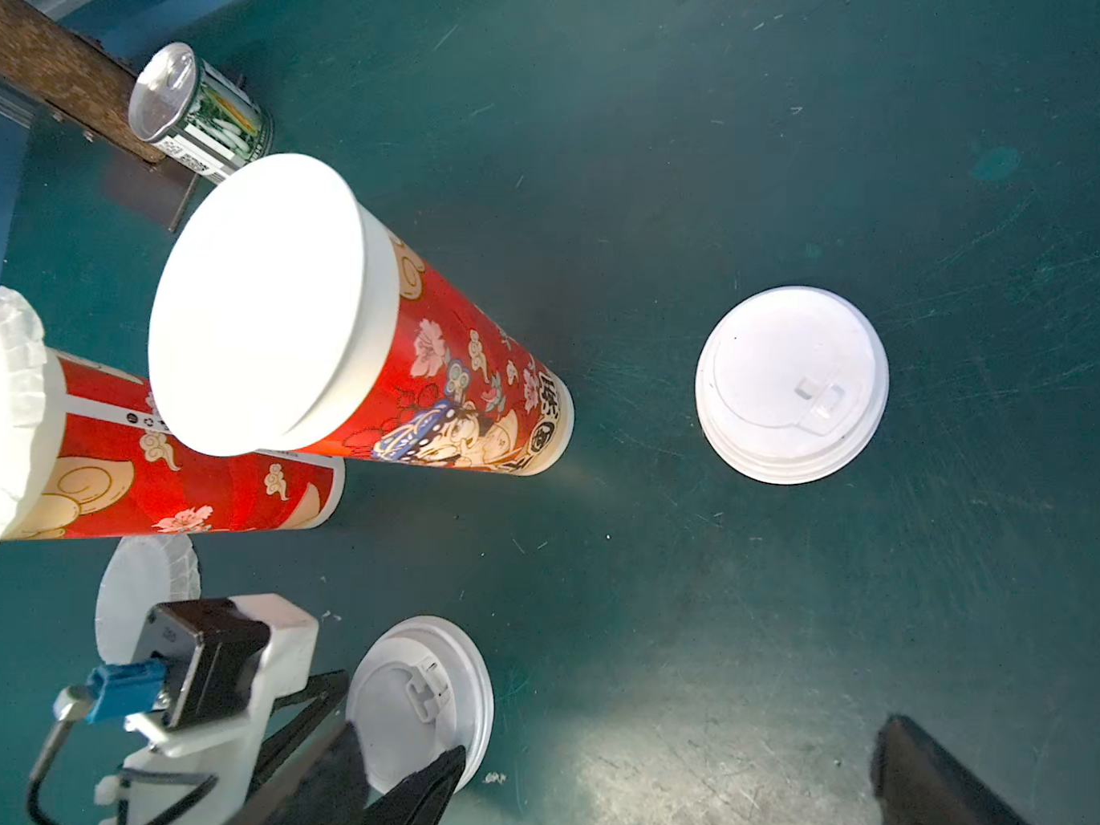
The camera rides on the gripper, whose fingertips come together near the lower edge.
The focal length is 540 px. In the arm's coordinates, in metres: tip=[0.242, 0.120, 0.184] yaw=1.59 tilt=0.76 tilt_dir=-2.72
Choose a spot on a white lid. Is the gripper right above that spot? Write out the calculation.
White lid: pixel (791, 366)
Spot straight below the gripper: (740, 651)
Gap right in the picture ≈ 0.032 m
Gap up in the picture ≈ 0.123 m
Picture right, in the arm's axes = (cos(yaw), sin(yaw)) = (cos(1.59), sin(1.59)) = (-0.019, 1.000)
Picture up, in the arm's axes = (-sin(yaw), cos(yaw)) = (-1.000, -0.019)
Move = gap right × picture right + gap up × picture up = 0.032 × (-0.019, 1.000) + 0.123 × (-1.000, -0.019) = (-0.124, 0.030) m
Target = tip + move = (0.242, 0.120) + (-0.124, 0.030) = (0.118, 0.150) m
Length of the move = √((-0.124)² + 0.030²) = 0.128 m
Lined up (within 0.02 m)? 0.128 ≥ 0.02, so no
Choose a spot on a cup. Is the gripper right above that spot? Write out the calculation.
Cup: pixel (314, 346)
Spot straight below the gripper: (740, 651)
Gap right in the picture ≈ -0.091 m
Gap up in the picture ≈ 0.089 m
Picture right, in the arm's axes = (cos(yaw), sin(yaw)) = (cos(1.59), sin(1.59)) = (-0.019, 1.000)
Picture up, in the arm's axes = (-sin(yaw), cos(yaw)) = (-1.000, -0.019)
Move = gap right × picture right + gap up × picture up = -0.091 × (-0.019, 1.000) + 0.089 × (-1.000, -0.019) = (-0.087, -0.093) m
Target = tip + move = (0.242, 0.120) + (-0.087, -0.093) = (0.155, 0.027) m
Length of the move = √((-0.087)² + (-0.093)²) = 0.127 m
Lined up (within 0.02 m)? 0.127 ≥ 0.02, so no
